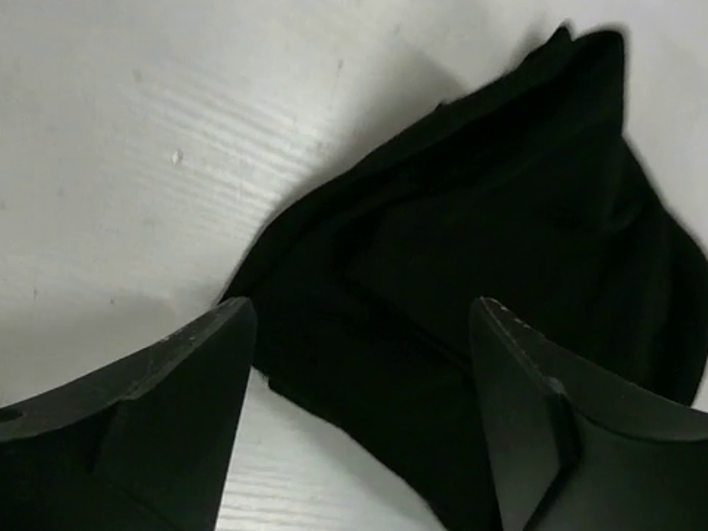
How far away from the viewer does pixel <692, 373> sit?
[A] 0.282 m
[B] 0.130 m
[A] 0.282 m
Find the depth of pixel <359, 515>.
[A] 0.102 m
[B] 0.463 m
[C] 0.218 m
[C] 0.218 m
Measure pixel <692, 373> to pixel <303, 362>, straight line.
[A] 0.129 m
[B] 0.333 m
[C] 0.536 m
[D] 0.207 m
[D] 0.207 m
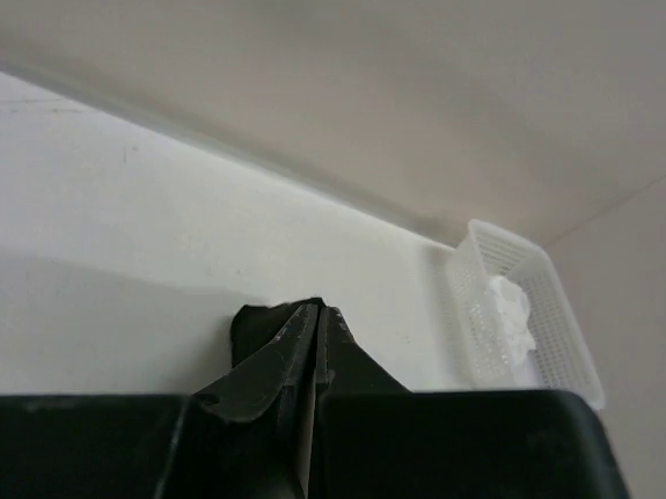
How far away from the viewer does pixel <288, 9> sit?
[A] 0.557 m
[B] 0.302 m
[A] 0.557 m
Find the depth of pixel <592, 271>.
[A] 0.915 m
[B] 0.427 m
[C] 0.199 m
[A] 0.915 m
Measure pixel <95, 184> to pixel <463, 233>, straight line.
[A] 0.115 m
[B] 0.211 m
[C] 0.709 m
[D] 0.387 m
[C] 0.709 m
